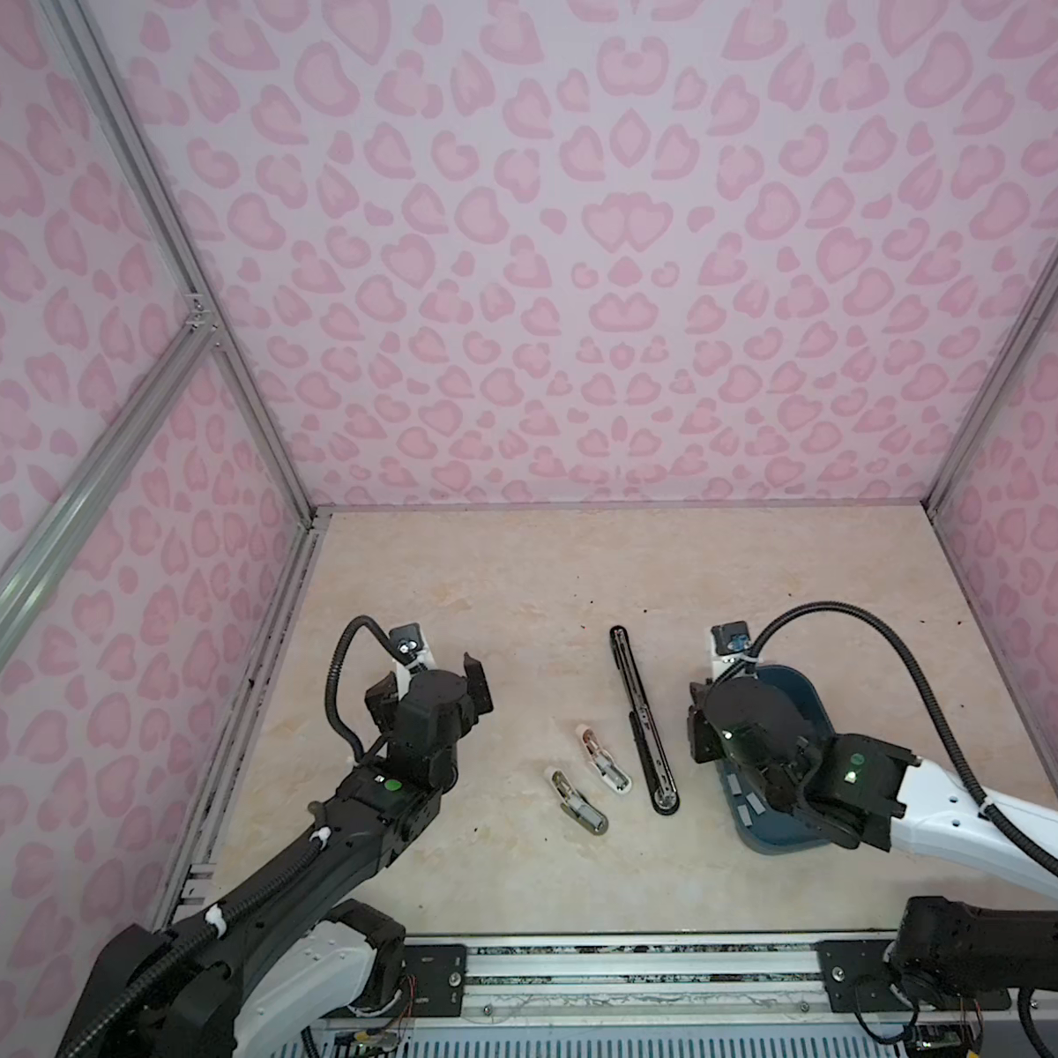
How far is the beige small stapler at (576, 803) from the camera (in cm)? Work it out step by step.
Real span ≈ 11.2 cm
Opposite edges: (546, 773), (605, 833)
Span in pixels = √((605 - 546)² + (833 - 773)²) = 84 px
Focal length ≈ 660 px
Depth = focal length × real span / span in pixels = 660 × 11.2 / 84 = 88.0 cm
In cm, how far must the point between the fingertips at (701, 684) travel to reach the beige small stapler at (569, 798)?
24.3
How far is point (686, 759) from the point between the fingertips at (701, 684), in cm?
18.9
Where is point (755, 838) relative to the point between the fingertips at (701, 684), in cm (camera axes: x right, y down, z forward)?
6.7, 18.7, 1.2
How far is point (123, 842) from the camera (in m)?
0.803
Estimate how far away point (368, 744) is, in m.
0.655
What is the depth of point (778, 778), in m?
0.581
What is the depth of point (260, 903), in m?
0.473
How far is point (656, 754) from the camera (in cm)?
89.6
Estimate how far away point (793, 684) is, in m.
0.927
